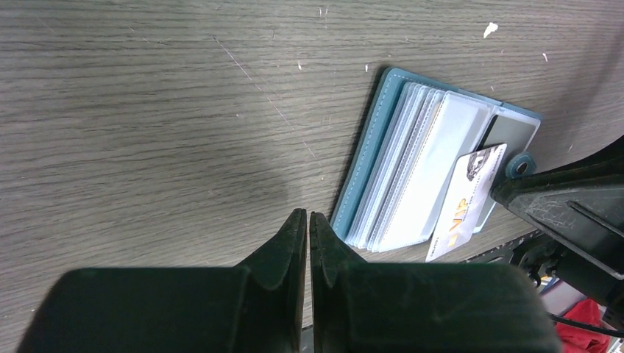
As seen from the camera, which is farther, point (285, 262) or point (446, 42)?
point (446, 42)

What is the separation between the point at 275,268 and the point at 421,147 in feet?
0.387

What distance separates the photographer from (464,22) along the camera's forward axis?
0.163m

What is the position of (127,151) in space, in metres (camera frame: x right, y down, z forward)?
(-0.068, -0.010, 0.117)

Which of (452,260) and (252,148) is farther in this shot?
(452,260)

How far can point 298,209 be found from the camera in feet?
0.499

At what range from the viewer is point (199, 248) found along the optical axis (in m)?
0.151

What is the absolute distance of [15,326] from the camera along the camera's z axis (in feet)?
0.417

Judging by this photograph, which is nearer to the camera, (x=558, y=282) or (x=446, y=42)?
(x=446, y=42)

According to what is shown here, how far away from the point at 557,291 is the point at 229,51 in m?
0.579

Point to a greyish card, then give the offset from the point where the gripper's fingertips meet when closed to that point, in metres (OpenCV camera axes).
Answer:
(513, 132), offset (0.138, -0.049, 0.063)

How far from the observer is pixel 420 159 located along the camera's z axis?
17.2 cm

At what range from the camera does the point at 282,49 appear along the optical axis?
0.126m

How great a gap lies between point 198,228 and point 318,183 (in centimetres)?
6.3

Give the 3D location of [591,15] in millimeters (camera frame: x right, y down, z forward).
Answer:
(186, -109, 210)

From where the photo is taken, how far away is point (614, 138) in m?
0.321

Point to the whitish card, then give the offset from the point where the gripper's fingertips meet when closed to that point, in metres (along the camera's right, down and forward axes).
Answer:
(467, 202), offset (0.110, -0.001, 0.070)

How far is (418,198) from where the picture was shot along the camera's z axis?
7.32 inches
